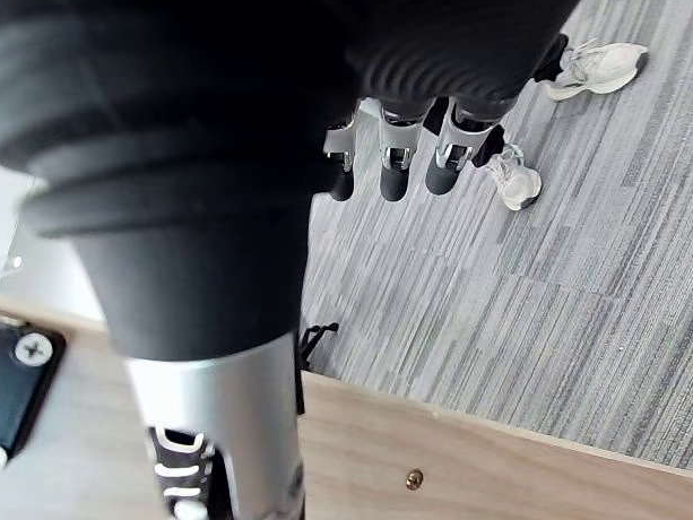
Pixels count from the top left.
Query: Camera-to-spot at (x=396, y=192) range?
Result: 198 mm
Query: how about the spot at (x=398, y=309), is it farther than 500 mm from the camera
True or false?
Result: True
Query: What's the distance between the spot at (x=537, y=325) and the spot at (x=398, y=309)?
Result: 587 mm
Query: Depth check: which is nearer the camera, the spot at (x=557, y=312) or the spot at (x=13, y=430)?
Result: The spot at (x=13, y=430)
Query: What distance is the spot at (x=537, y=325) from the camera at?
Result: 840 mm
